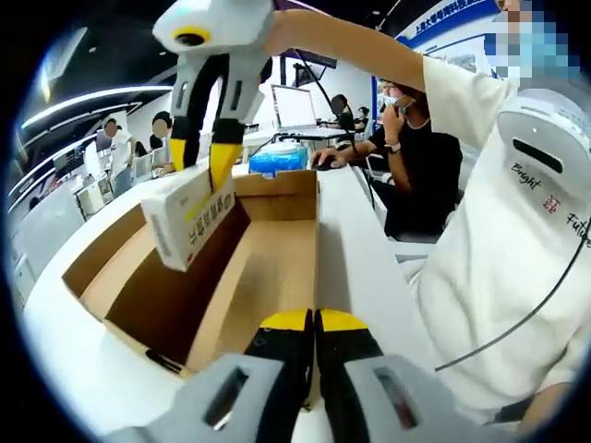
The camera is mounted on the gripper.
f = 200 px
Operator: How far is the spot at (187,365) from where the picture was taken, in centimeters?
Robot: The depth is 12.0 cm.
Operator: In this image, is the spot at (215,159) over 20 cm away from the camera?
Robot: No.
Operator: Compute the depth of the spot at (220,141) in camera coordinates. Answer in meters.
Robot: The spot at (220,141) sits about 0.117 m away.
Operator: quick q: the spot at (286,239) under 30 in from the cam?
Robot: Yes.
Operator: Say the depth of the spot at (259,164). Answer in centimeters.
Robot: I'd say 33.7 cm.
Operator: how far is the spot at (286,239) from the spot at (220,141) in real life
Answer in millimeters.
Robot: Close to 203 mm.
